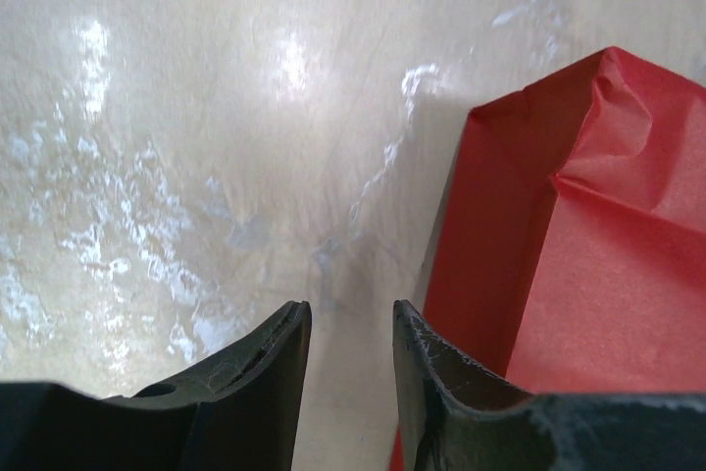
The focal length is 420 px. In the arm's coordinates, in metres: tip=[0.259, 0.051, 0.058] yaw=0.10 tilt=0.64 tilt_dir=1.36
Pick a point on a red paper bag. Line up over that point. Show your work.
Red paper bag: pixel (605, 284)
Going straight down, the gripper lands at: (330, 266)
Offset right in the image ≈ 0.082 m
Offset up in the image ≈ 0.011 m, ignoring height (the point only appears below the landing spot because of the viewpoint)
Image right, in the arm's axes = (cos(yaw), sin(yaw)) = (cos(0.10), sin(0.10)) = (0.995, 0.100)
Image up, in the arm's axes = (-sin(yaw), cos(yaw)) = (-0.100, 0.995)
Move = offset right * image right + offset up * image up = 0.082 * (0.995, 0.100) + 0.011 * (-0.100, 0.995) = (0.080, 0.019) m
Goal = tip + move = (0.259, 0.051) + (0.080, 0.019) = (0.339, 0.070) m
Distance to move = sqrt(0.080^2 + 0.019^2) = 0.082 m
Lined up before the move (within 0.02 m)? 0.082 >= 0.02, so no
